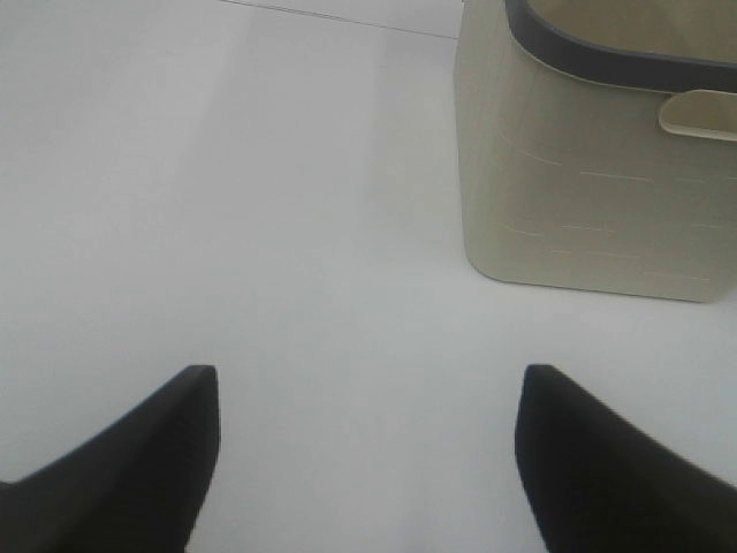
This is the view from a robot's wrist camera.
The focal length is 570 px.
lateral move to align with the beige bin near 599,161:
right by 14 centimeters
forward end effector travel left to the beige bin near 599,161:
24 centimeters
